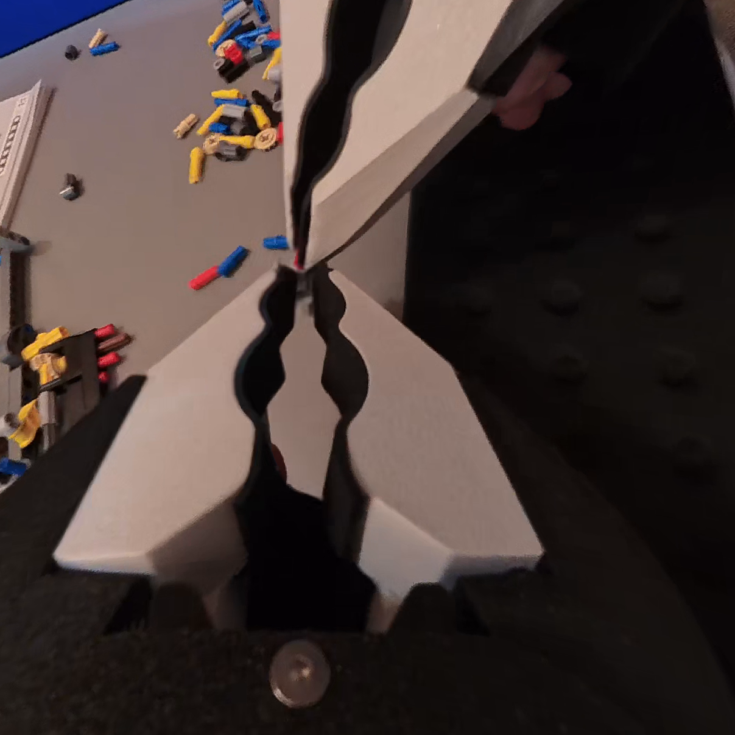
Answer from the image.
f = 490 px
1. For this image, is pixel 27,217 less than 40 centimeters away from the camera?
Yes.
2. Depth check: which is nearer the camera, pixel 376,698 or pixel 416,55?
Pixel 376,698.
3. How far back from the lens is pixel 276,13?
27.5 centimeters.
